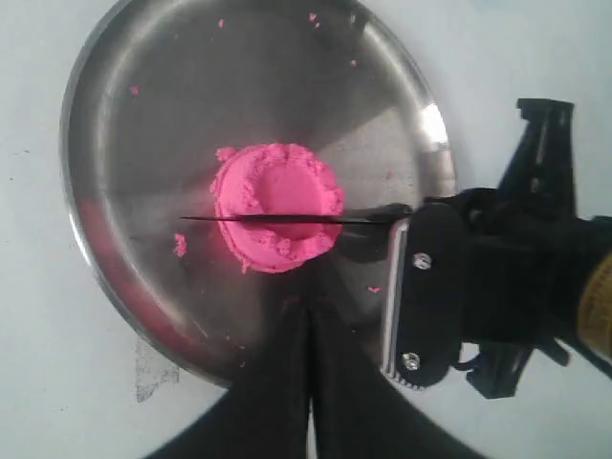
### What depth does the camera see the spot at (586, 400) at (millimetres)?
421

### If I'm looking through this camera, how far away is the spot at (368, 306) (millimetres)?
320

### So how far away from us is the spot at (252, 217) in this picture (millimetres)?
251

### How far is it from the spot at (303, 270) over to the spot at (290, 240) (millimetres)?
49

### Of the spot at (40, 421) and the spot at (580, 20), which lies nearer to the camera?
spot at (40, 421)

